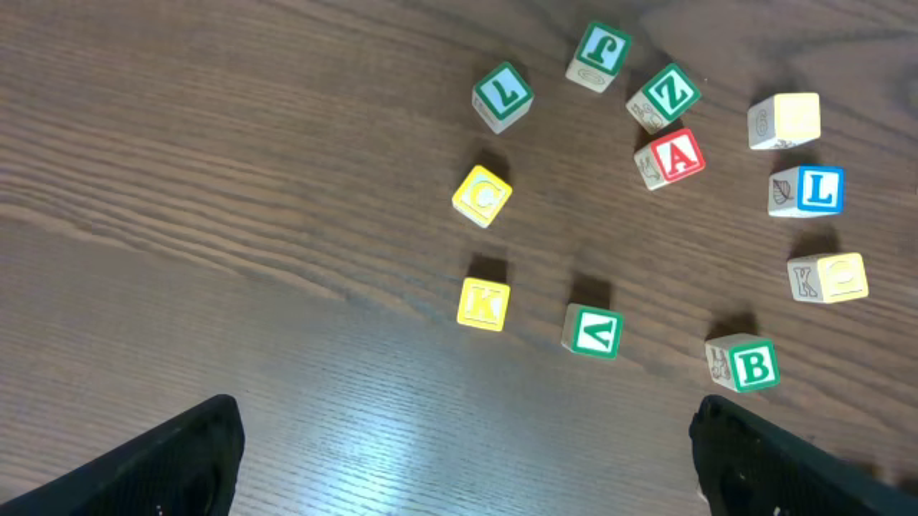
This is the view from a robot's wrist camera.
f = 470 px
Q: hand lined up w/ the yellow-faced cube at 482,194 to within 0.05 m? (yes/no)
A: Yes.
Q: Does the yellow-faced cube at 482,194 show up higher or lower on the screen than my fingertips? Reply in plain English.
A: In the camera image, the yellow-faced cube at 482,194 appears higher than the fingertips.
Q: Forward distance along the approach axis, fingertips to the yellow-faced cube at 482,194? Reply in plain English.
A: Looking down the gripper's axis, the fingertips are behind the yellow-faced cube at 482,194 by 220 mm.
